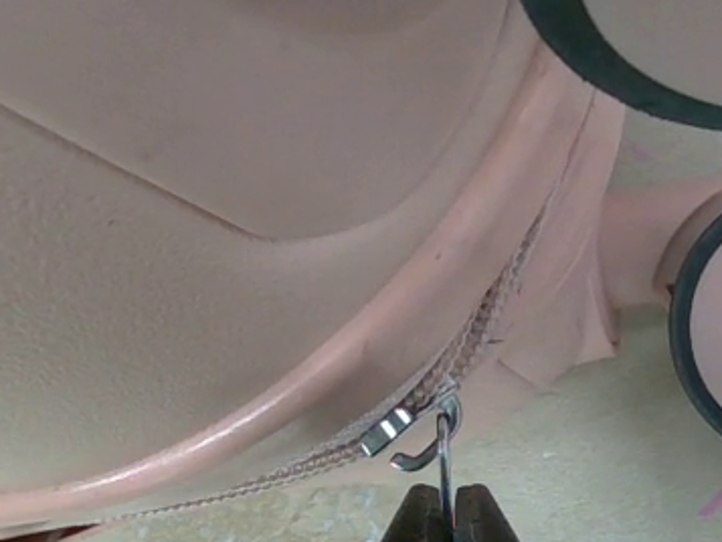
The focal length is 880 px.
Which one is more in the foreground, point column 391, row 239 or point column 587, row 522? Answer: point column 391, row 239
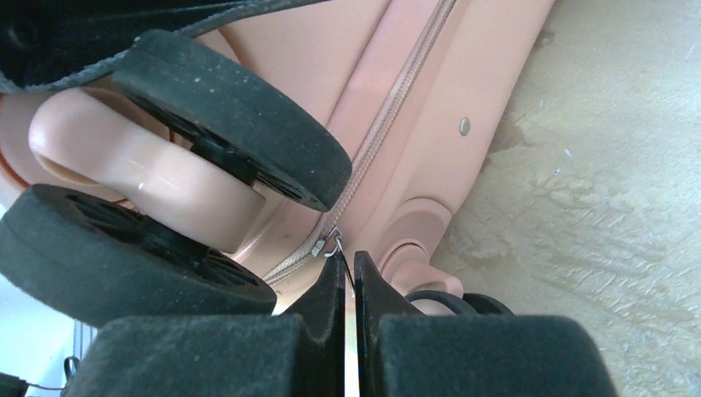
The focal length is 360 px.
Which one is more in the foreground, point column 388, row 141 or point column 226, row 190? Answer: point column 226, row 190
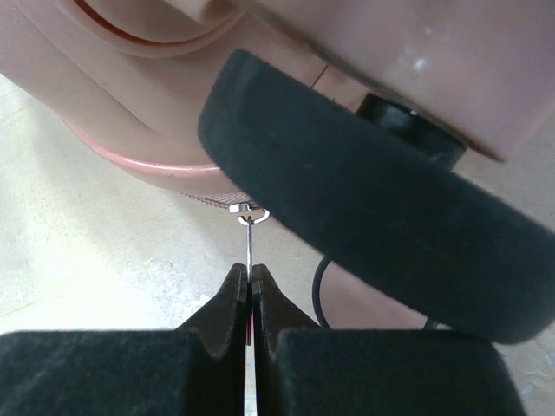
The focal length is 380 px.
Which one is more in the foreground, point column 553, row 114 or point column 65, row 298? Answer: point column 553, row 114
